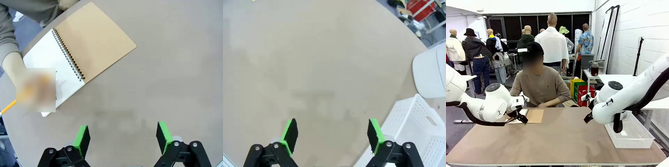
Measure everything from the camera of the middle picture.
- range to the spot at (397, 52): 302 mm.
- the spot at (384, 73) distance from viewpoint: 284 mm.
- distance the spot at (239, 61) to the spot at (439, 63): 442 mm.
- sensor-to-spot at (381, 61) distance: 287 mm.
- Distance (the spot at (262, 6), the spot at (397, 52)): 384 mm.
- camera-nearest of the spot at (439, 63) and the spot at (262, 6): The spot at (439, 63).
- depth of the spot at (375, 35): 295 mm.
